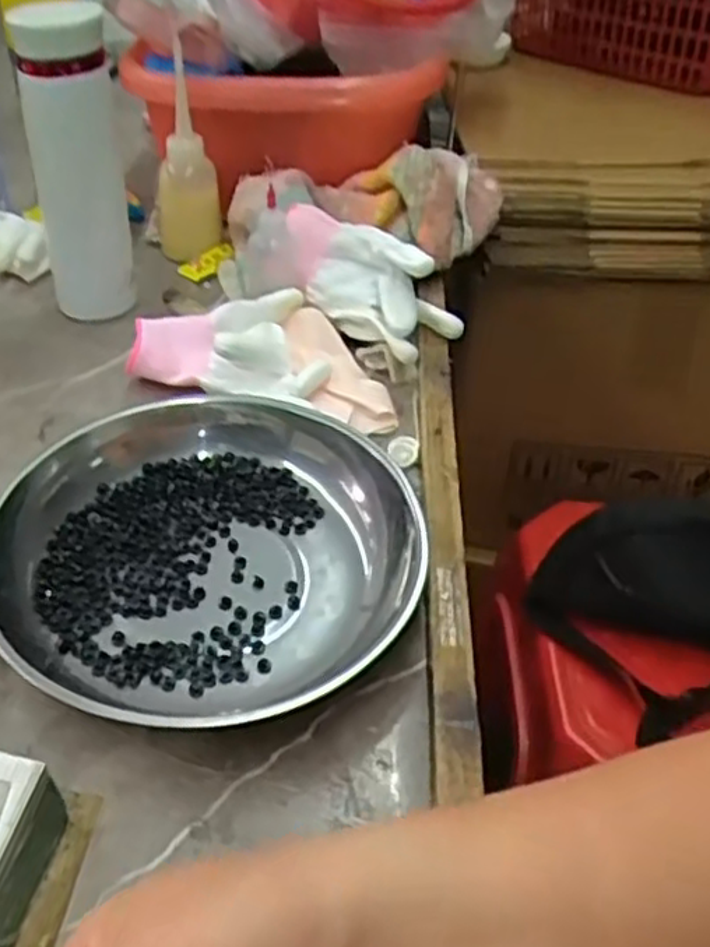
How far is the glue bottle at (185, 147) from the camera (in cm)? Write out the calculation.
Opposite edges: (176, 34), (189, 261)
Real size ≈ 18.7 cm
Size in pixels = sqrt((189 - 176)^2 + (261 - 34)^2) = 227 px
Focal length ≈ 860 px
Distance from the camera = focal length * real size / size in pixels = 860 * 18.7 / 227 = 70.8 cm
